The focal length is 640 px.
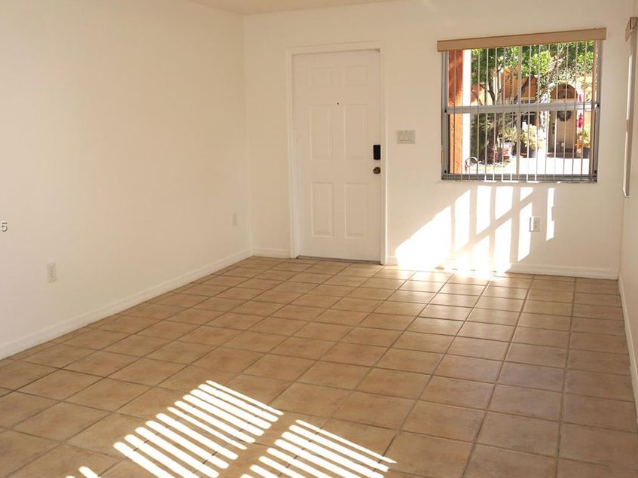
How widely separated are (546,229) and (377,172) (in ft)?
5.23

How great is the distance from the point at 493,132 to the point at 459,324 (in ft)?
6.72

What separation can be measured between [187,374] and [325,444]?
1102mm

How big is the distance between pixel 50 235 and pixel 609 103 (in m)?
4.39

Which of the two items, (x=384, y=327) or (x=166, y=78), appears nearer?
(x=384, y=327)

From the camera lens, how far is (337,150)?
20.6ft

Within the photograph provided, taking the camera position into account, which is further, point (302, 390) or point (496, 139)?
point (496, 139)

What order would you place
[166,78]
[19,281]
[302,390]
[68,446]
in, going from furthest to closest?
[166,78] → [19,281] → [302,390] → [68,446]

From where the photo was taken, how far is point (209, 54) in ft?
18.9

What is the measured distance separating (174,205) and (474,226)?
2658 mm

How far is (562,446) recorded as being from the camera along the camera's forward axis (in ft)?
8.95

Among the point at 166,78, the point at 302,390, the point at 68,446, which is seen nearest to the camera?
the point at 68,446

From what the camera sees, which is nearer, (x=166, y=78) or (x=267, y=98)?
(x=166, y=78)

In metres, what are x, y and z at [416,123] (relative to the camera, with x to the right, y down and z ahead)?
(0.88, -1.05, 5.84)

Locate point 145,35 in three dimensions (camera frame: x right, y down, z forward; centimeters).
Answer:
(-135, -159, 493)

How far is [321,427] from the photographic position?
9.65 feet

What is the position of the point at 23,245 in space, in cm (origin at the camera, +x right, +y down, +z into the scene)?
(-186, 4, 397)

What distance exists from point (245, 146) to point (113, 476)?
4.39 m

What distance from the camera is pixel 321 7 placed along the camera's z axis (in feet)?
19.6

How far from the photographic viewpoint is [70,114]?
427 cm

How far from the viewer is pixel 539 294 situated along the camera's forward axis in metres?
5.06

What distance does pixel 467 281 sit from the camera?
556 centimetres

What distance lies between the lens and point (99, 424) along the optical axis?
2.97 m
